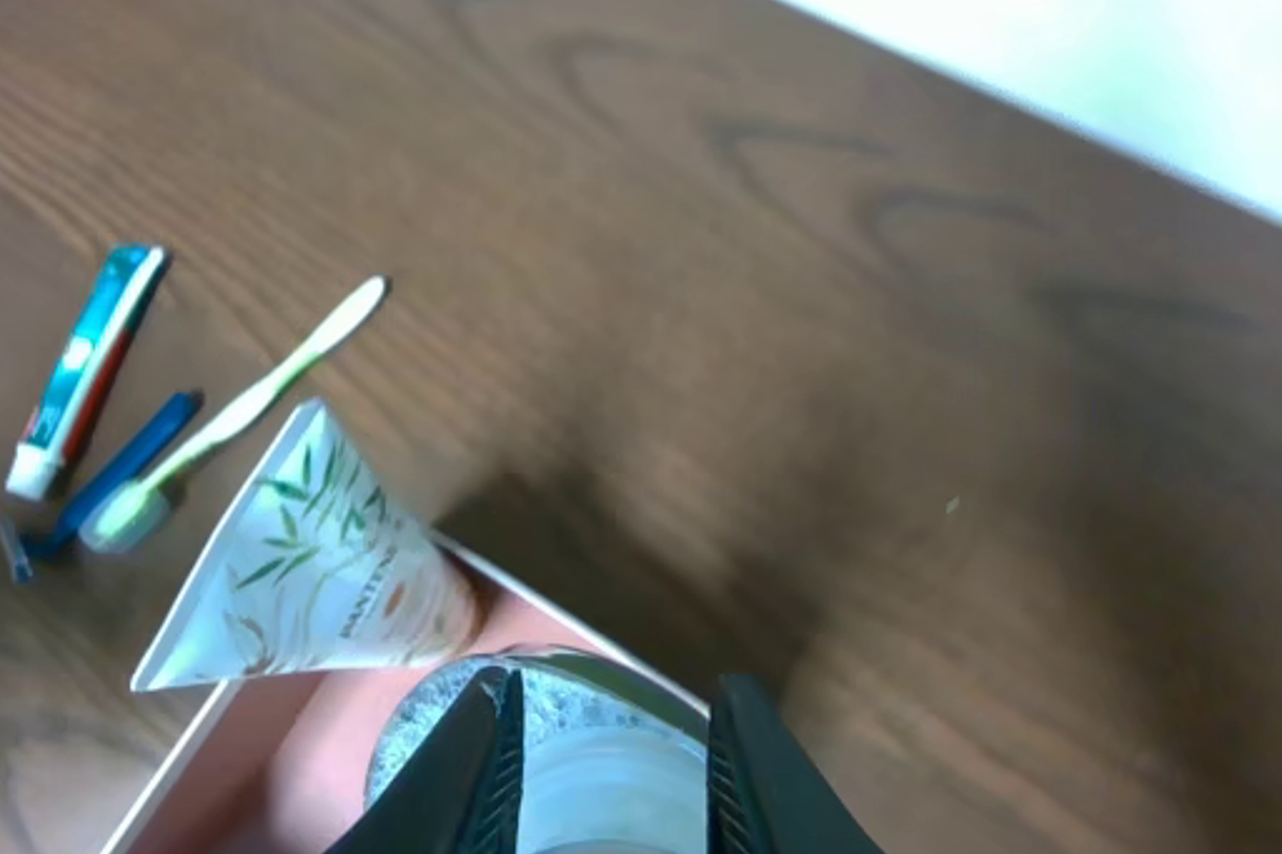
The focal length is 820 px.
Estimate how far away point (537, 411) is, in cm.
41.7
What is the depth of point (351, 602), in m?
0.248
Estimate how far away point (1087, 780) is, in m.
0.360
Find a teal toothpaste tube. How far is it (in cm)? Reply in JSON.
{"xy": [51, 444], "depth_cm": 40.3}
